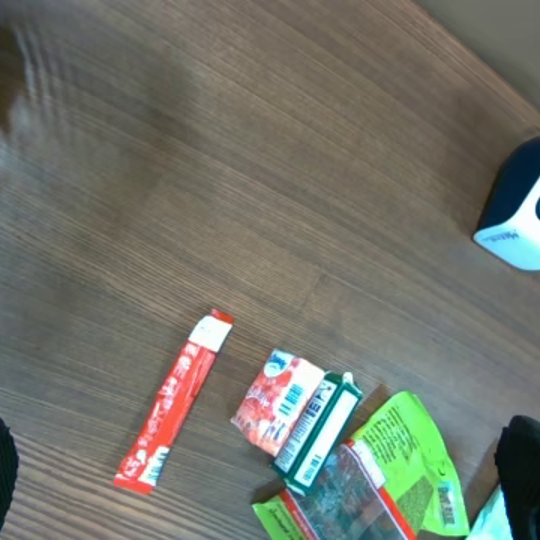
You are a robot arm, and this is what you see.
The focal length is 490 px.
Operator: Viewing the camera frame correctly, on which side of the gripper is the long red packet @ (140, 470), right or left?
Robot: left
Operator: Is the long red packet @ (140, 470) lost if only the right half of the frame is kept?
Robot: yes
